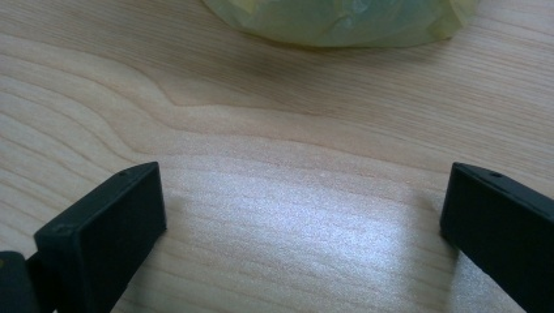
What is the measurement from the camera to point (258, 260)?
0.303ft

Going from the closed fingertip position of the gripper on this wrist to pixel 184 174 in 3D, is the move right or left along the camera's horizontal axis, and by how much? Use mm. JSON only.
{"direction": "left", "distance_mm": 43}

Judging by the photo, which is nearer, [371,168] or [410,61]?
[371,168]

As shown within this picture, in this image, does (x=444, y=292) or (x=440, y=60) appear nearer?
(x=444, y=292)

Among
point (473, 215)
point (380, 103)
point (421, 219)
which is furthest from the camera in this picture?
point (380, 103)

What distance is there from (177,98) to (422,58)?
11.3 cm

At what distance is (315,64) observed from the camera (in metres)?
0.129

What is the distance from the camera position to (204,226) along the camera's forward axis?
9.7cm

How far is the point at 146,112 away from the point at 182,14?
0.061m

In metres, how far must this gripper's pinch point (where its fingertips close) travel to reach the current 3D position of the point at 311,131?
0.017

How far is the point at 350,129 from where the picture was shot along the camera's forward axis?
0.114m

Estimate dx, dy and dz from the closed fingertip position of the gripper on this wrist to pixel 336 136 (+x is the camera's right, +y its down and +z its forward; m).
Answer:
(0.015, -0.014, 0.000)

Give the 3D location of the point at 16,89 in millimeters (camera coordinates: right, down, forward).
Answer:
(-114, -29, 124)

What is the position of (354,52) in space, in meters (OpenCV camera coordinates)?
(0.037, -0.048, 0.133)

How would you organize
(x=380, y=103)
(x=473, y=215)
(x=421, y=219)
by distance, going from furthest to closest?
(x=380, y=103) → (x=421, y=219) → (x=473, y=215)

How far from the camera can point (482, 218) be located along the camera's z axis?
70 mm

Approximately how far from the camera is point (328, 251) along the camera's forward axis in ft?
0.308

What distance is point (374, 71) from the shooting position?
5.02 inches

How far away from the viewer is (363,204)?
0.101 metres

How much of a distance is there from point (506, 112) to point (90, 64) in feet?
0.602

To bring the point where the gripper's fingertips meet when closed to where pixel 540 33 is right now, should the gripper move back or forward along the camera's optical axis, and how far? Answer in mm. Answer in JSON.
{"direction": "forward", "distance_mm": 26}

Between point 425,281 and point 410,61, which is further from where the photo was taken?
point 410,61

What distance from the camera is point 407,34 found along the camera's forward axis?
0.407ft

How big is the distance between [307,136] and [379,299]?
61 mm

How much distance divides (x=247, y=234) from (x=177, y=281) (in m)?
0.026

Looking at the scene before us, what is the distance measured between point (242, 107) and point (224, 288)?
0.069 m

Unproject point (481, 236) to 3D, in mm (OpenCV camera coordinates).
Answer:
(52, 20, 71)
